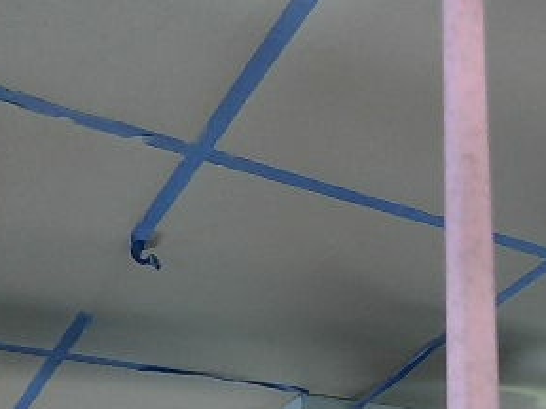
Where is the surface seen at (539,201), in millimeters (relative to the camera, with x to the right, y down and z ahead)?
(153, -2, 495)

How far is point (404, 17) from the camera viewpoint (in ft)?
1.242

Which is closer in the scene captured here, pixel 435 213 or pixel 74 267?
pixel 435 213

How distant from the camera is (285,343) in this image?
0.626m

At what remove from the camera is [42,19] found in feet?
1.235

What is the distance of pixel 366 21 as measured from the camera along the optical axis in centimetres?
37.9

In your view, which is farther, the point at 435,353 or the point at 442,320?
the point at 435,353

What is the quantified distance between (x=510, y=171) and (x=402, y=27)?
0.128 metres

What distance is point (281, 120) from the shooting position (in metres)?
0.430

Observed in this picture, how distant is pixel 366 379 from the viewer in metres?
0.684

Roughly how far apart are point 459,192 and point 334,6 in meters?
0.236

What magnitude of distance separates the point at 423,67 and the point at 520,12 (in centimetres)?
5.1

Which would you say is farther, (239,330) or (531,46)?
(239,330)

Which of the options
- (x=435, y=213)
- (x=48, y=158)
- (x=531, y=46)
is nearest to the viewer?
(x=531, y=46)

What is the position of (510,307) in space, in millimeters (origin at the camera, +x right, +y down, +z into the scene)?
(165, 72, 597)

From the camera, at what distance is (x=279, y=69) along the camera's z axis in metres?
0.402

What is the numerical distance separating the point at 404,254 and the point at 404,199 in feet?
0.190

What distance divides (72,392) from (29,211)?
0.231 metres

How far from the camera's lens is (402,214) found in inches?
19.71

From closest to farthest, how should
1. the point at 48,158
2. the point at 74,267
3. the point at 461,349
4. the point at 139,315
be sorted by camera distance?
1. the point at 461,349
2. the point at 48,158
3. the point at 74,267
4. the point at 139,315

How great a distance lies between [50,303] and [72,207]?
107 millimetres

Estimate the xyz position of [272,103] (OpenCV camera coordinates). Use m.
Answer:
(0.000, -0.047, 0.421)

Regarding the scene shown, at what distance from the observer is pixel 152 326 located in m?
0.595
